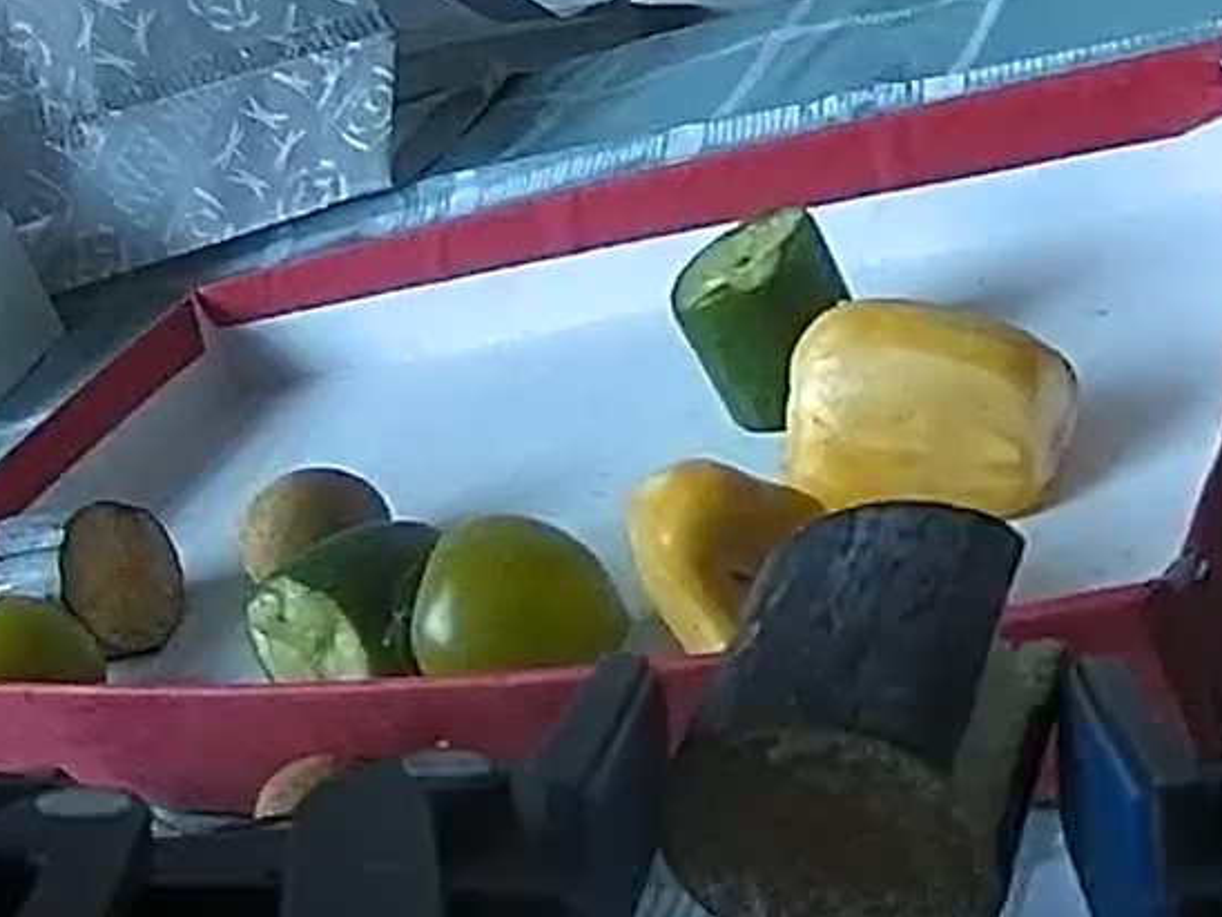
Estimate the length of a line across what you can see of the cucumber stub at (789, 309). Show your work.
Actual size: about 3.2 cm
Endpoints: (698, 360), (842, 281)
Size in the image = sqrt((842 - 698)^2 + (360 - 281)^2) = 164 px
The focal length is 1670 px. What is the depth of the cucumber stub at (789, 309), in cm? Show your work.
Depth = focal length * actual size / size in the image = 1670 * 3.2 / 164 = 32.6 cm
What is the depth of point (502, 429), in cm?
37.6
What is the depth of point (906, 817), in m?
0.117
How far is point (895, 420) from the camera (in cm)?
27.5
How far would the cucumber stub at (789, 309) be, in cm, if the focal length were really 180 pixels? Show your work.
Depth = focal length * actual size / size in the image = 180 * 3.2 / 164 = 3.5 cm
